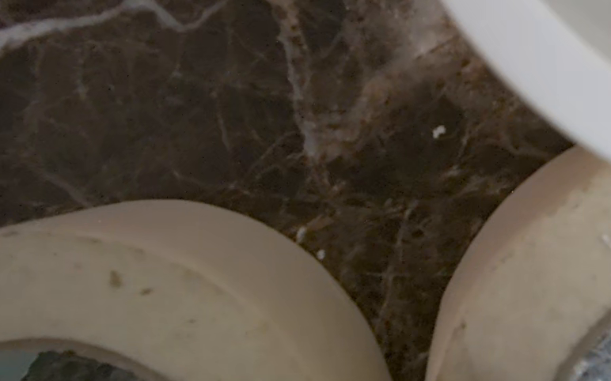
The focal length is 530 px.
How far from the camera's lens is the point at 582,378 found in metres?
0.12

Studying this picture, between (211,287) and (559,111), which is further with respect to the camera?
(211,287)

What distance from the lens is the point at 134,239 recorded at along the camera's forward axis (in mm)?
107

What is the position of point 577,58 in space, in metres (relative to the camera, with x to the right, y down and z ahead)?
(0.026, -0.012, 0.046)

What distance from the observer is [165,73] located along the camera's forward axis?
14.1 centimetres

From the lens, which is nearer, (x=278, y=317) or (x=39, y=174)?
(x=278, y=317)

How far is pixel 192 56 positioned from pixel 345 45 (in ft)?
0.12

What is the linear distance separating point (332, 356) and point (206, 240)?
32mm

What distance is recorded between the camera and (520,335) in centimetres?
8.1

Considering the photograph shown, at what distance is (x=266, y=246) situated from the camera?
0.404 ft

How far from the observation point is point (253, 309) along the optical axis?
101 millimetres

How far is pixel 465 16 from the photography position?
0.05 metres

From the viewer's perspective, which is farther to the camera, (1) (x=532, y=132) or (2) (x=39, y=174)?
(2) (x=39, y=174)

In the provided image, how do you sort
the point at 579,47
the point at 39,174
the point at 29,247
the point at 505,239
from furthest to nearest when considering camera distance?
the point at 39,174
the point at 29,247
the point at 505,239
the point at 579,47

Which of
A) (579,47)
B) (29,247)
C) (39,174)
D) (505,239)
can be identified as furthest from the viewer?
(39,174)

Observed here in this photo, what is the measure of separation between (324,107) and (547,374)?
2.96 inches

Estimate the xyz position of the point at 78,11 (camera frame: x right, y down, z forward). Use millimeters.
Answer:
(-50, -41, 146)

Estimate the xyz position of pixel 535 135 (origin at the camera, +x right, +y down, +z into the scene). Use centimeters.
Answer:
(5.3, -1.2, 11.4)

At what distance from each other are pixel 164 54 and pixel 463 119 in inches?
2.84

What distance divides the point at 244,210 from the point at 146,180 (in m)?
0.02

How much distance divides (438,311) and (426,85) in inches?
1.97

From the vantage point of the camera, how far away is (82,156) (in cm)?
14.9

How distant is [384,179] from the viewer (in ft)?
0.42
